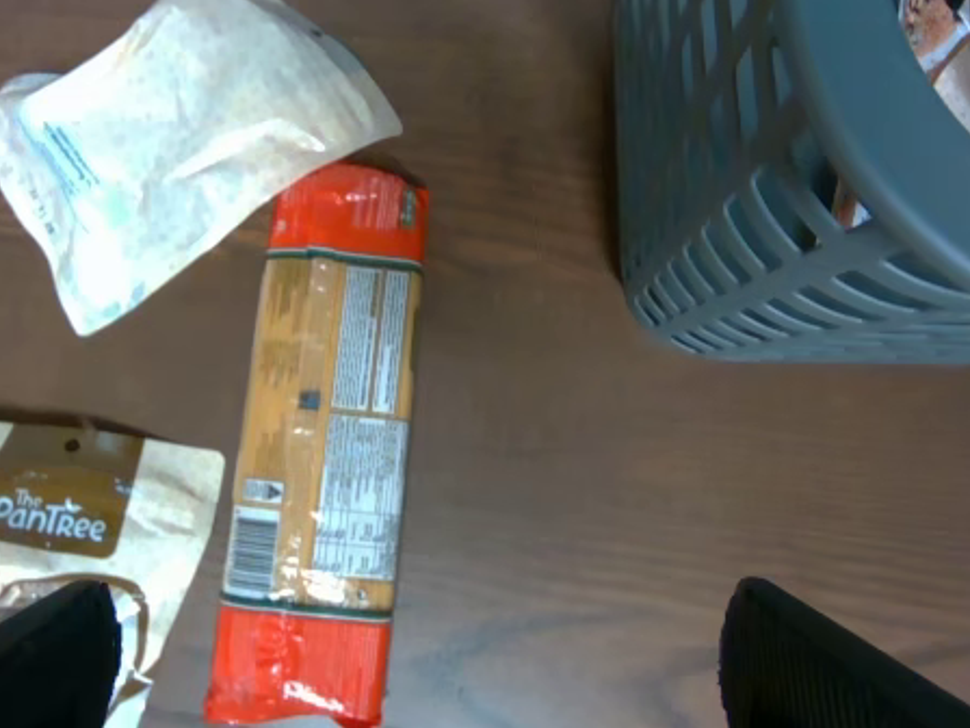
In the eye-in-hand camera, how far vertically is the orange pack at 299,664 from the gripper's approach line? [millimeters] Approximately 205 millimeters down.
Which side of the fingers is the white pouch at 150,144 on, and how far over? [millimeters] 132 millimeters left, more or less.
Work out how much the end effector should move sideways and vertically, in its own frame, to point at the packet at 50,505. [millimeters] Shift 173 millimeters left and 140 millimeters down.
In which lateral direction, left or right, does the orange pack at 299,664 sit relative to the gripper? The orange pack at 299,664? left.
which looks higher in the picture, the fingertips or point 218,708 The fingertips are higher in the picture.
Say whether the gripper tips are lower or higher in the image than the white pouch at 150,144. In the image, the gripper tips appear lower than the white pouch at 150,144.
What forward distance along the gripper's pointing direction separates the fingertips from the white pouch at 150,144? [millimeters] Roughly 316 millimeters.
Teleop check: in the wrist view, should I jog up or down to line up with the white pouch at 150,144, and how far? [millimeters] 18 millimeters up.
